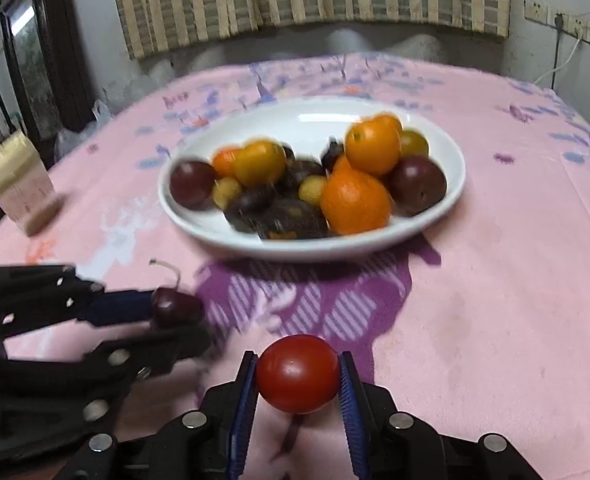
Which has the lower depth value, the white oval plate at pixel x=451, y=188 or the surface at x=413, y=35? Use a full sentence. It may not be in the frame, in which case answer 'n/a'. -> Of the white oval plate at pixel x=451, y=188 and the surface at x=413, y=35, the lower depth value goes to the white oval plate at pixel x=451, y=188.
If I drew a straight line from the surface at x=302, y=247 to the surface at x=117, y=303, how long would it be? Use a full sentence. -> The estimated distance from the surface at x=117, y=303 to the surface at x=302, y=247 is 10.0 cm.
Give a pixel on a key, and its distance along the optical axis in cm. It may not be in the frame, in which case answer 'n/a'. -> n/a
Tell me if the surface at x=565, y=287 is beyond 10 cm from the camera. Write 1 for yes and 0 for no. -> 1
